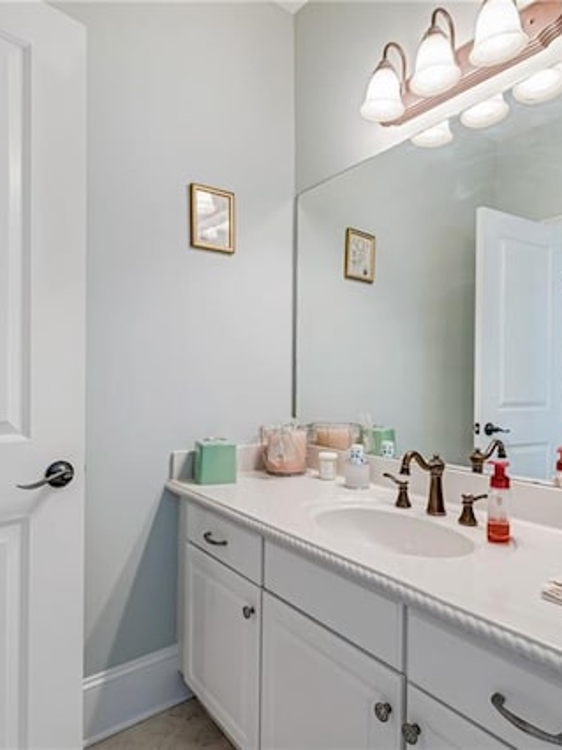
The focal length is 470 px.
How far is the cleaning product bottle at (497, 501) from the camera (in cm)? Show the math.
Opposite edges: (497, 459), (498, 544)
True size ≈ 19.0 cm
Size in the image = √((498 - 497)² + (544 - 459)²) = 85 px
Distance from the camera = focal length × true size / size in the image = 470 × 19.0 / 85 = 105.1 cm
